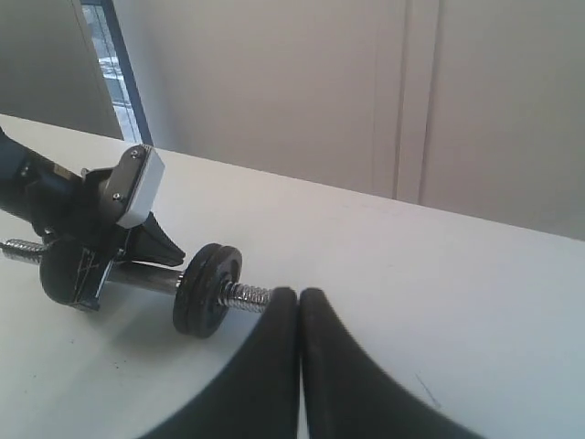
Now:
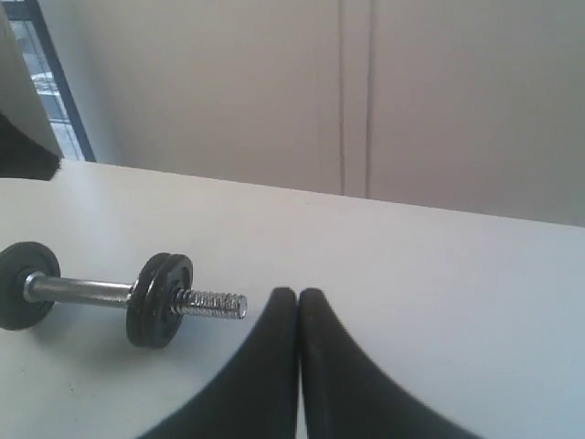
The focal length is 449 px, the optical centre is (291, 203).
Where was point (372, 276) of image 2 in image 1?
[424, 286]
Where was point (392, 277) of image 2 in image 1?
[446, 289]
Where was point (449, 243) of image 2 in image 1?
[510, 259]
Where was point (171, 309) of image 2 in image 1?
[218, 301]
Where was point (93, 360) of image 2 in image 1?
[140, 342]
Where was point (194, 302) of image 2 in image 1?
[241, 296]
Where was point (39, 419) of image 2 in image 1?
[85, 395]
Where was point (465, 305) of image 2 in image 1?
[525, 326]
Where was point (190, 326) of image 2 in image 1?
[235, 319]
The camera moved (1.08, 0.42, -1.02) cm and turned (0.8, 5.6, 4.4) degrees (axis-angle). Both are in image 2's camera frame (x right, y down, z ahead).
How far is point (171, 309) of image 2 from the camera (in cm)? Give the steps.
Match in image 1: (218, 301)
Lens distortion: small
Without the rotation = (218, 301) rotated by (-0.8, -5.6, -4.4) degrees = (180, 317)
Shift in x = 180 - 171 = 9 px, too small to triangulate
Estimated depth ≈ 43.0 cm
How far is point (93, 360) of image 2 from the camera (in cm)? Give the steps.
Match in image 1: (140, 342)
Lens distortion: small
Without the rotation = (140, 342) rotated by (-0.8, -5.6, -4.4) degrees = (101, 368)
Shift in x = 101 - 93 = 8 px, too small to triangulate
Estimated depth ≈ 45.0 cm
